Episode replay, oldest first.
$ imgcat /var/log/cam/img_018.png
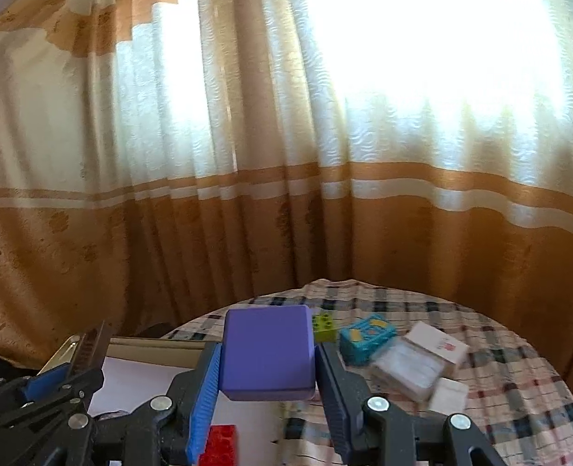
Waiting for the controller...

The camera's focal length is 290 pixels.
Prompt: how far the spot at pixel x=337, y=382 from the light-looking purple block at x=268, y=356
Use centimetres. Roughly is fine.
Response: Approximately 3cm

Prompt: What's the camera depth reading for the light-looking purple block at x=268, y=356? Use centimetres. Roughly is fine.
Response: Approximately 10cm

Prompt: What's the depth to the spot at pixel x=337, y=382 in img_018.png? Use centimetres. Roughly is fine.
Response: Approximately 8cm

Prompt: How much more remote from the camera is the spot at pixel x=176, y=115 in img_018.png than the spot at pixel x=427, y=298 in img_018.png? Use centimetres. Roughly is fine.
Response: Approximately 37cm

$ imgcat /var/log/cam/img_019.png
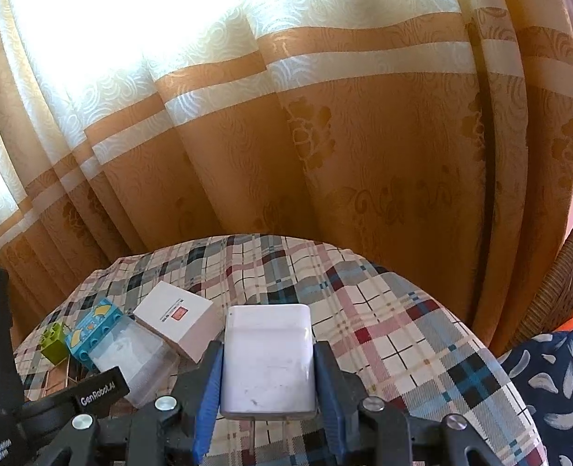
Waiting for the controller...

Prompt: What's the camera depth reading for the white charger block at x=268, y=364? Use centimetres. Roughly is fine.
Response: Approximately 10cm

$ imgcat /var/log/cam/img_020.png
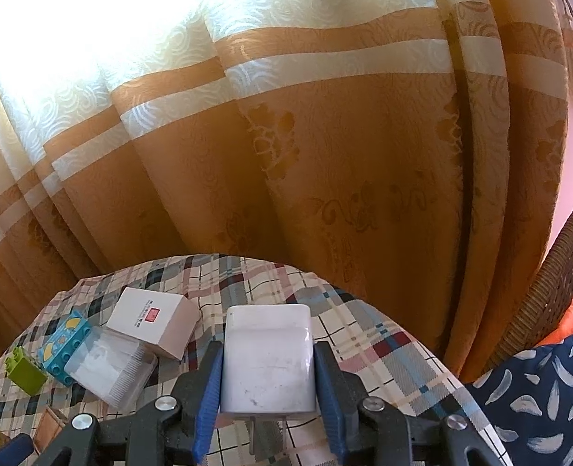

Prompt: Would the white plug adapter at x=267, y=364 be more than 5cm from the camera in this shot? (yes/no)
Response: Yes

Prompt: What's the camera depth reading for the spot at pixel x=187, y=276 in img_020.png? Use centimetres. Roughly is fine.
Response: Approximately 24cm

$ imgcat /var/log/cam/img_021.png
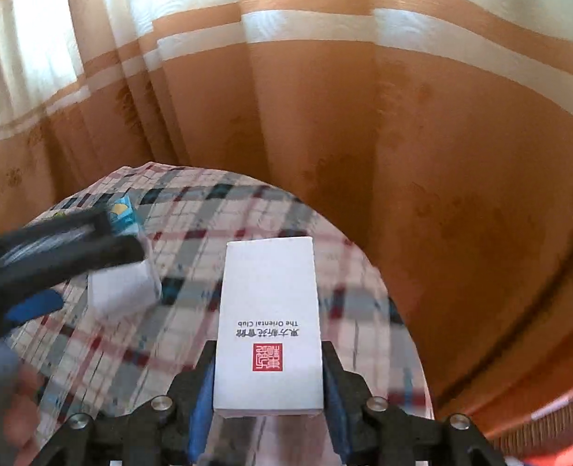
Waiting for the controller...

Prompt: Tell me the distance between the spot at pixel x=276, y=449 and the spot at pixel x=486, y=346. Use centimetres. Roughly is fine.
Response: Approximately 31cm

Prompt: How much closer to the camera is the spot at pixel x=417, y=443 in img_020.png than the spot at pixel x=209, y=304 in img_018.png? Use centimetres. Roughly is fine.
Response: 92cm

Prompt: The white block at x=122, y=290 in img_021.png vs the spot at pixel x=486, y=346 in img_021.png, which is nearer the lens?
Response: The white block at x=122, y=290 in img_021.png

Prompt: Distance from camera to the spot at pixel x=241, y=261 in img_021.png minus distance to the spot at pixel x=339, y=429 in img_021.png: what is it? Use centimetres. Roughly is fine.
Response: Approximately 6cm

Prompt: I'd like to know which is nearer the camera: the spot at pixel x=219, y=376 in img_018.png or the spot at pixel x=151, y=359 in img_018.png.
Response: The spot at pixel x=219, y=376 in img_018.png

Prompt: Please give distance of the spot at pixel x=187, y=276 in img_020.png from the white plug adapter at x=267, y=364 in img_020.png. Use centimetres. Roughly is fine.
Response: Approximately 16cm

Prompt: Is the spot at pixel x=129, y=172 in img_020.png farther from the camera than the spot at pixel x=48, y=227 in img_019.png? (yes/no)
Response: No

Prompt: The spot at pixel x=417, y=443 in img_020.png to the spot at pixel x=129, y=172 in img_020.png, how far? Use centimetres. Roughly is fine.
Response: Approximately 44cm

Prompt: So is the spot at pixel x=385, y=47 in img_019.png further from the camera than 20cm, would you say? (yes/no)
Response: Yes

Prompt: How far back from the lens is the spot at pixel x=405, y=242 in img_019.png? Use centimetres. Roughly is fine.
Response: Approximately 40cm

